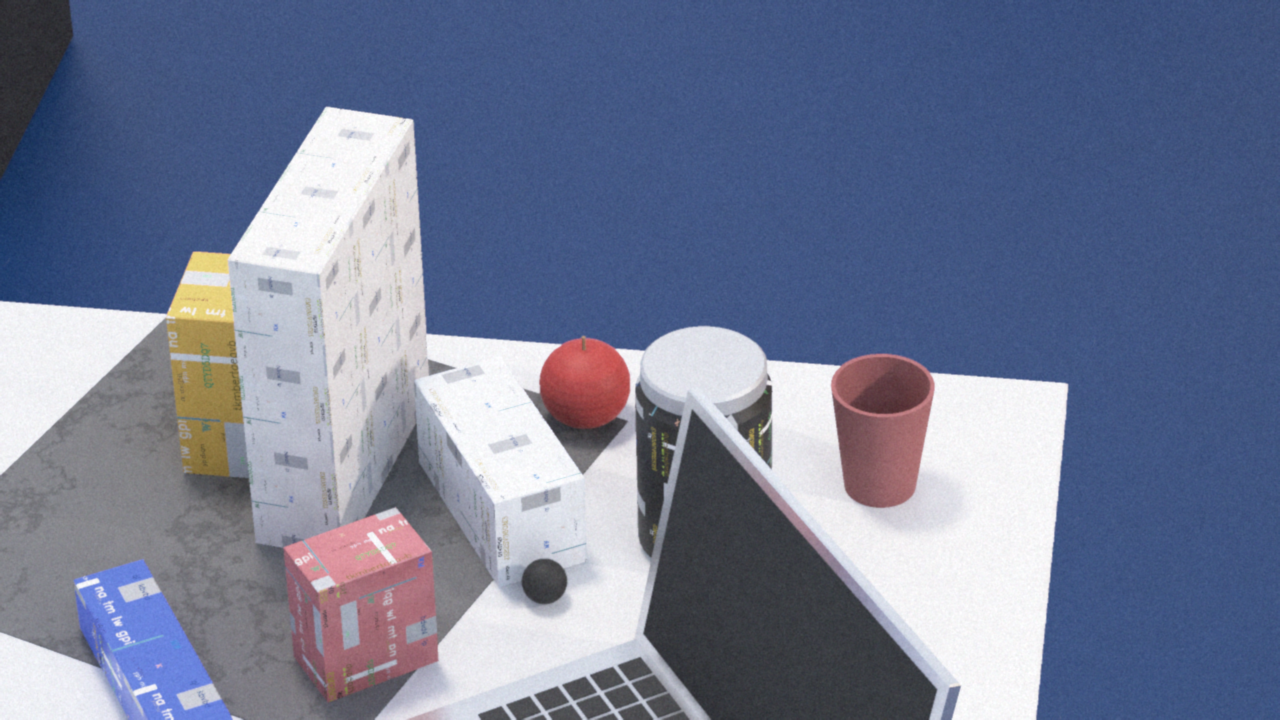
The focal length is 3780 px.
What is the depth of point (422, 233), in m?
3.77
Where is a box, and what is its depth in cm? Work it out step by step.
Pixel: (500, 469)
Edges: (440, 373), (563, 567)
Size in pixels = sqrt((563 - 440)^2 + (567 - 373)^2) = 230 px
Real size ≈ 15.7 cm
Depth = focal length * real size / size in pixels = 3780 * 15.7 / 230 = 258.0 cm
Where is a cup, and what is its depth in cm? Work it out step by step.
Pixel: (881, 426)
Edges: (883, 354), (883, 507)
Size in pixels = 507 - 354 = 153 px
Real size ≈ 10.0 cm
Depth = focal length * real size / size in pixels = 3780 * 10.0 / 153 = 247.1 cm
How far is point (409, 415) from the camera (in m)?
2.53
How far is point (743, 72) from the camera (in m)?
4.00
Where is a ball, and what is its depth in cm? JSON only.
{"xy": [544, 581], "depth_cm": 237.5}
